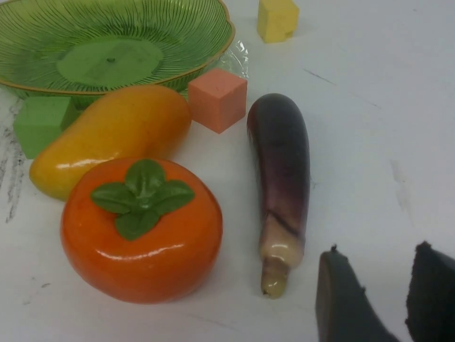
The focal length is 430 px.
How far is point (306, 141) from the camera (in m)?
0.307
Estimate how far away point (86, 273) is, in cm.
21.3
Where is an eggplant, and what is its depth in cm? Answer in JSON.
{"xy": [277, 134], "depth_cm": 29.8}
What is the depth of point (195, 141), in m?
0.355
